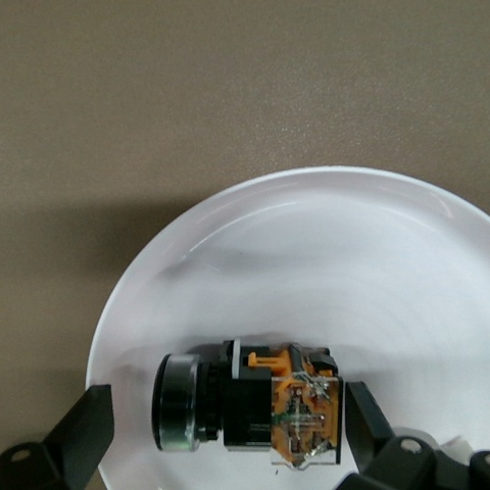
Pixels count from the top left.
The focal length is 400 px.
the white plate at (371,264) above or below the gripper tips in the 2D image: above
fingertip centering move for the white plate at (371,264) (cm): right by 6, up by 5
